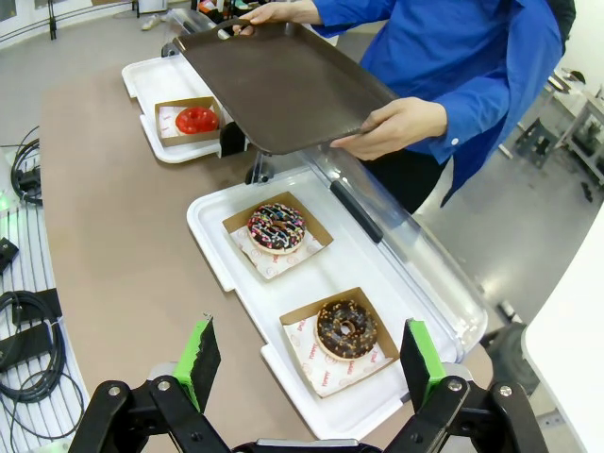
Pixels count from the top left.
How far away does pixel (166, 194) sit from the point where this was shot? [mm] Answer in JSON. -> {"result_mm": 597}
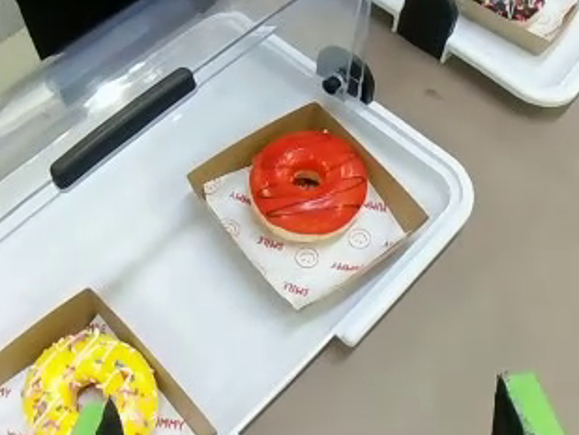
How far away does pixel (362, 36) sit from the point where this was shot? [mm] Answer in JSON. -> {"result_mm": 495}
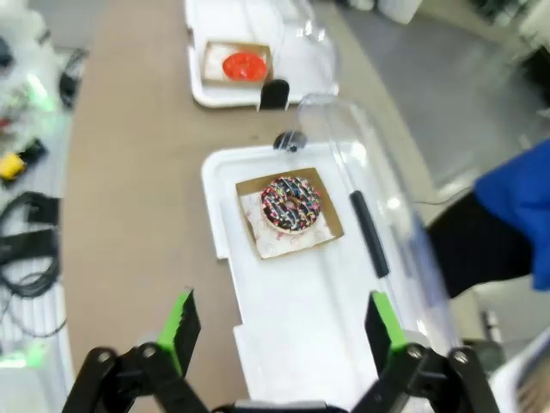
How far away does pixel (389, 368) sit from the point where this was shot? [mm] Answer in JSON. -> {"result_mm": 84}
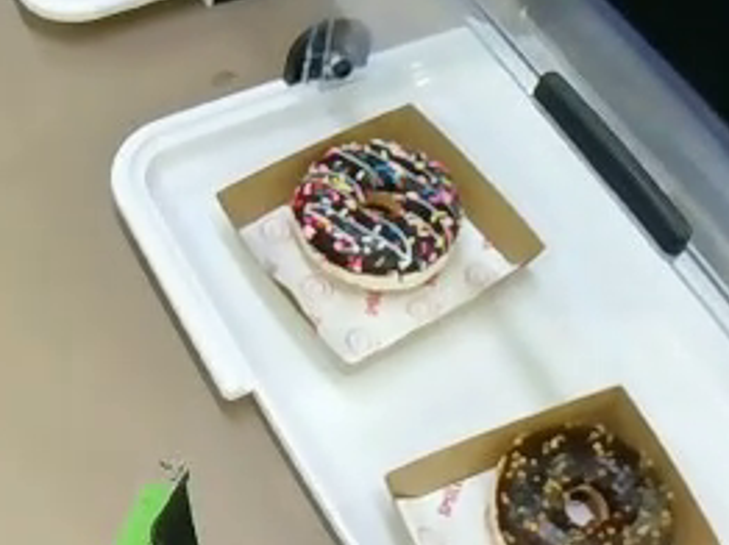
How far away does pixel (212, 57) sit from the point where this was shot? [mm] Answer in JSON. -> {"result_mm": 657}
